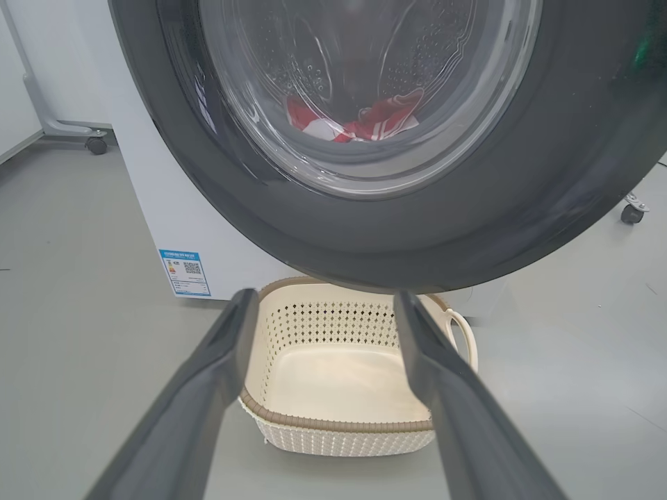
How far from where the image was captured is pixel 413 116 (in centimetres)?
44.6

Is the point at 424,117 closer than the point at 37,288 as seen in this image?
Yes

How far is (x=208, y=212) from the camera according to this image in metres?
0.492

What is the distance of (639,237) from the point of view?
0.931 metres

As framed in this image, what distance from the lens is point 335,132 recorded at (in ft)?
1.481

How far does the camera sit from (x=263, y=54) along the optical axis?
0.410 meters

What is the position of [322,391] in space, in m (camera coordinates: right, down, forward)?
(-0.018, 0.219, 0.514)

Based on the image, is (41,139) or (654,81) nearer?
(654,81)

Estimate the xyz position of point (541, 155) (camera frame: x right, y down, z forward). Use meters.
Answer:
(0.151, -0.068, 0.249)

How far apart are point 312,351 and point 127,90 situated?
44.3 centimetres

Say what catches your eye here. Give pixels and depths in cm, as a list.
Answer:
- red clothes (373,122): 46.2 cm
- washer (164,207): 49.2 cm

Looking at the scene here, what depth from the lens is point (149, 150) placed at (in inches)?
17.31

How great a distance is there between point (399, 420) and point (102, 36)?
0.601 meters

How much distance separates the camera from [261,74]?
0.420 m

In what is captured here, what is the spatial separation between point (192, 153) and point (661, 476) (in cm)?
76.5

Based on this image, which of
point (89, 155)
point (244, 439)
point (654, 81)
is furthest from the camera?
point (89, 155)

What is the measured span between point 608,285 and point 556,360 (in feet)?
1.025

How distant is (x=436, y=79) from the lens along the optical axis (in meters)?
0.417
